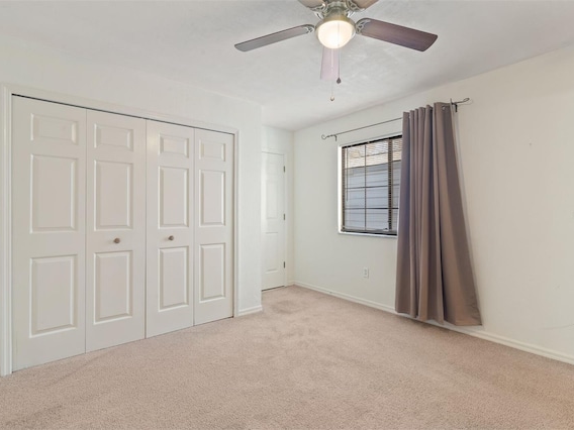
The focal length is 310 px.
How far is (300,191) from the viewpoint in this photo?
483cm

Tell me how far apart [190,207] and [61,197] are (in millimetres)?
1055

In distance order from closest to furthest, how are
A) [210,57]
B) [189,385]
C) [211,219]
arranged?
[189,385]
[210,57]
[211,219]

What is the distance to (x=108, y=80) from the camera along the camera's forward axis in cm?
264

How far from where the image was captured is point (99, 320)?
8.55 ft

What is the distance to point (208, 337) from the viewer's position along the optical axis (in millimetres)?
2863

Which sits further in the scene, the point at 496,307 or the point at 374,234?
the point at 374,234

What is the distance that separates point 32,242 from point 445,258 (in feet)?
11.3

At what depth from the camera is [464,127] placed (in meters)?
2.99

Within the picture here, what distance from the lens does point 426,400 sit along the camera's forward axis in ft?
6.27

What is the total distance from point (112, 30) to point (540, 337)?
3967 mm

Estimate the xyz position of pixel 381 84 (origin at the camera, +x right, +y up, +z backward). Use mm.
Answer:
(925, 1280, -3061)

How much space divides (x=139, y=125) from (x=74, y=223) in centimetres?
100

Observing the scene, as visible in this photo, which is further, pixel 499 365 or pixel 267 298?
pixel 267 298

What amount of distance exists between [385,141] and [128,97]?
9.00 ft

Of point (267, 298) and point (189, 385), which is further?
point (267, 298)

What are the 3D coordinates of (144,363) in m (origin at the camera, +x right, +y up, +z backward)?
(-1.08, -1.13, -2.36)

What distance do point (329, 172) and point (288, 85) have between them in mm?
1572

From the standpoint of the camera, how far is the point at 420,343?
8.94 feet

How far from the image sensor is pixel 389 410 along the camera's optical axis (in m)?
1.82

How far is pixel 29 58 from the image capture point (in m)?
2.30

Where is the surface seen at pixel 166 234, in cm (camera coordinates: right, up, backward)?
(-115, -19, -297)

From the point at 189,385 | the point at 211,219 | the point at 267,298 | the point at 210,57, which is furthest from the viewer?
the point at 267,298
